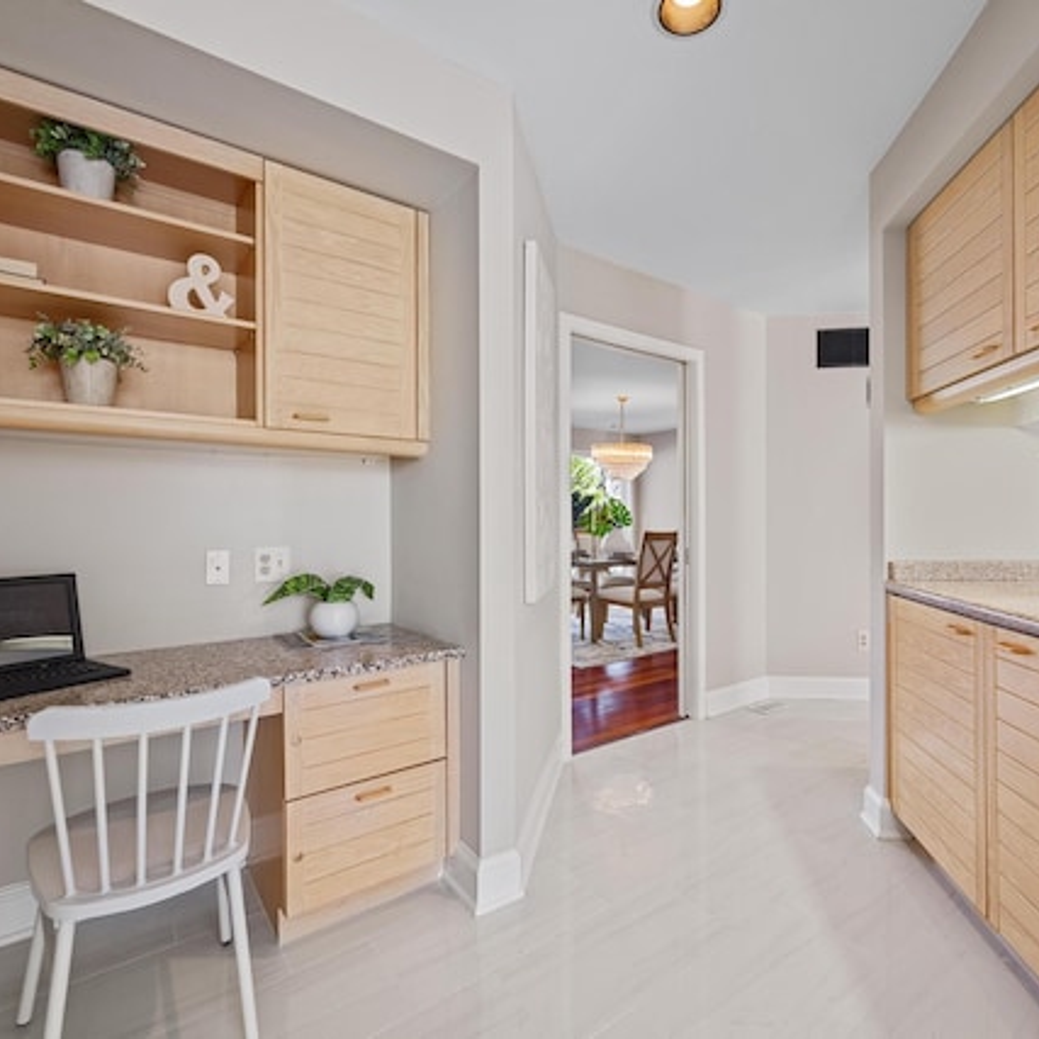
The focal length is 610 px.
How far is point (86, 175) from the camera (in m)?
1.536
